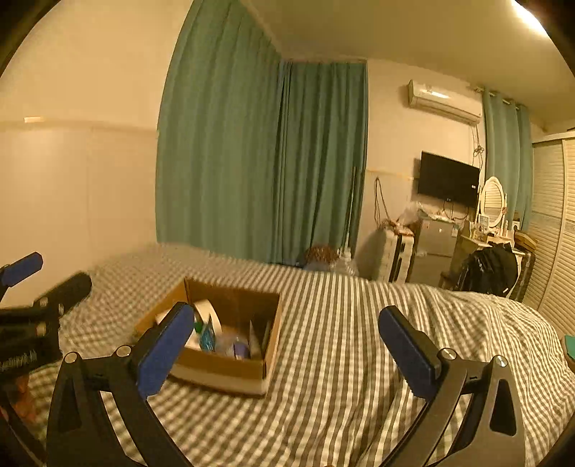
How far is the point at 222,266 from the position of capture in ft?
2.285

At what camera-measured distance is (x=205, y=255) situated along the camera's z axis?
0.746 meters

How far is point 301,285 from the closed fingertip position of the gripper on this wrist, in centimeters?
48.8

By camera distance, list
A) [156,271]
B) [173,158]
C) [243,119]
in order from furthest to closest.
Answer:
[243,119]
[173,158]
[156,271]

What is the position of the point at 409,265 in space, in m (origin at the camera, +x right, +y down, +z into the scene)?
(1.046, 0.205, 1.677)

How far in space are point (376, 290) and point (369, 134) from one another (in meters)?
1.890

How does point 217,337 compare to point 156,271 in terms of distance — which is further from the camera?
point 156,271

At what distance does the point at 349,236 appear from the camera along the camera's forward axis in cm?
222.2

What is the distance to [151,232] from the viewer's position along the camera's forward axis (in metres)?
0.807

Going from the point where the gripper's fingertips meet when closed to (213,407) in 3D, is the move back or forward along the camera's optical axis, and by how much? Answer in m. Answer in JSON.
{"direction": "forward", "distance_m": 0.124}

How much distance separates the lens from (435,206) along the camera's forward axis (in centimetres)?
180.5

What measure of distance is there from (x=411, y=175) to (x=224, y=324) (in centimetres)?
211.8

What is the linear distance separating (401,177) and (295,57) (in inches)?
70.10

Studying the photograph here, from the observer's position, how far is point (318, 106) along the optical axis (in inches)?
79.44

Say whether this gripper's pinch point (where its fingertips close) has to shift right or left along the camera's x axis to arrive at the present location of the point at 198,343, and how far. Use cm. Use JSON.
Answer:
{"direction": "left", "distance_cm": 14.1}

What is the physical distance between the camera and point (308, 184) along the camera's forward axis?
2256 millimetres

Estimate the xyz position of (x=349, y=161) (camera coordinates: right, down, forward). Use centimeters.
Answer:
(63.0, -80.7, 207.6)

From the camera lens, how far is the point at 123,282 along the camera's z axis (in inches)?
18.73

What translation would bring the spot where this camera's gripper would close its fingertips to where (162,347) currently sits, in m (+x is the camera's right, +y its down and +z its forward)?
(-0.052, 0.007, -0.057)

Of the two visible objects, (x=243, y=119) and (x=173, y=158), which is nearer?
(x=173, y=158)

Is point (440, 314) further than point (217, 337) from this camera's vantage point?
Yes

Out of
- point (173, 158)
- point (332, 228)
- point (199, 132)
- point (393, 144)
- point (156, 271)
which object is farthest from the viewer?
point (332, 228)

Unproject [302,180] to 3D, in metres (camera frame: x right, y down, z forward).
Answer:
(0.159, -0.622, 2.231)

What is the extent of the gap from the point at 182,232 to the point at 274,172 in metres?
1.424

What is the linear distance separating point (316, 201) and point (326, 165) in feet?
1.277

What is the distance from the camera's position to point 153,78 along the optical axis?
0.598m

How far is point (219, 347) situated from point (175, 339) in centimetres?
29.6
